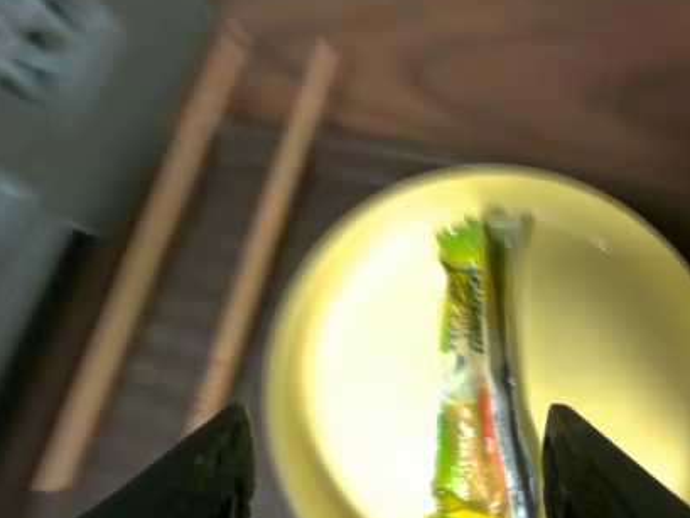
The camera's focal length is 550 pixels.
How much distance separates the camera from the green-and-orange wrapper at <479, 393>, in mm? 236 mm
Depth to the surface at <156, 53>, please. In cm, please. 31.0 cm
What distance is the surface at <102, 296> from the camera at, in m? 0.296 m
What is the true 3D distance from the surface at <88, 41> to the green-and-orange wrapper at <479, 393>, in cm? 24.9 cm
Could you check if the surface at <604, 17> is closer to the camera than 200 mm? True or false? false
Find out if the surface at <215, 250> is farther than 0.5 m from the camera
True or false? false
